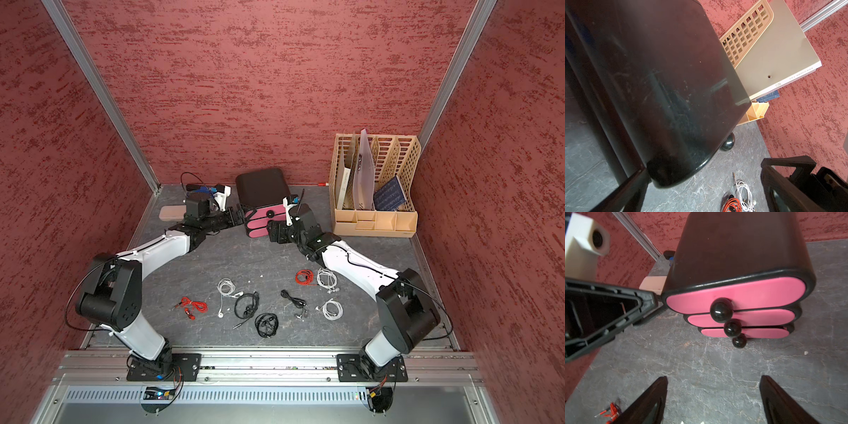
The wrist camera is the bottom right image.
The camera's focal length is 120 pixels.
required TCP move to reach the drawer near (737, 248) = 2.9cm to the right / 9.1cm up / 9.7cm forward.
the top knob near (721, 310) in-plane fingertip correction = 1.0cm to the right / 2.9cm up.
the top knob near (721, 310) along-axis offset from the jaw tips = 6.7cm.
